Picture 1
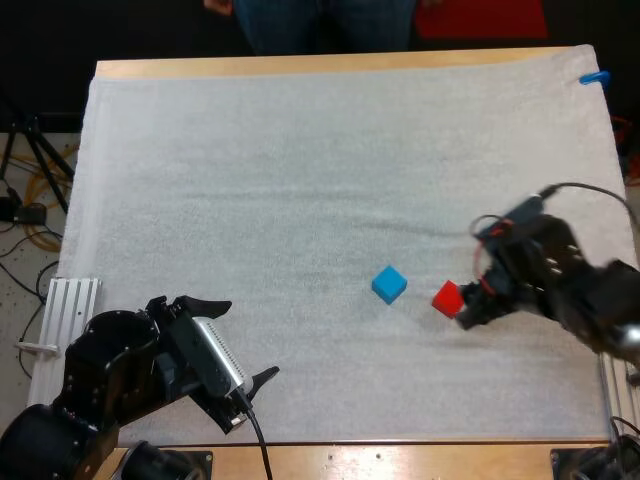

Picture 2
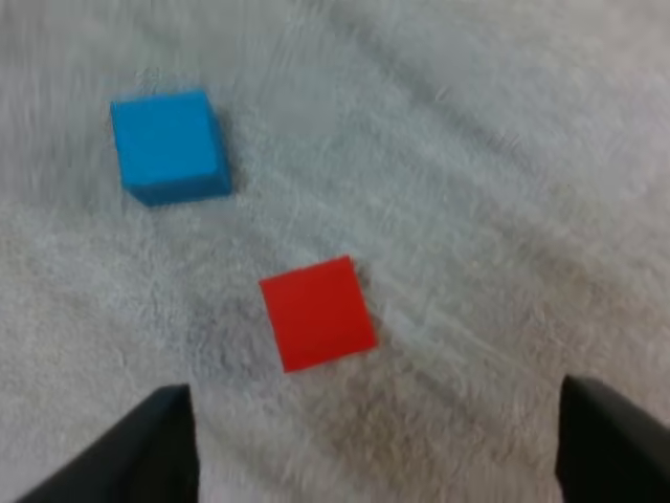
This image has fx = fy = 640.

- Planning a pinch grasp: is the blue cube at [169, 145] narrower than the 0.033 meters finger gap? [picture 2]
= no
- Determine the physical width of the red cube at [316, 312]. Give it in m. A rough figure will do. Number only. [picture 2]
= 0.04
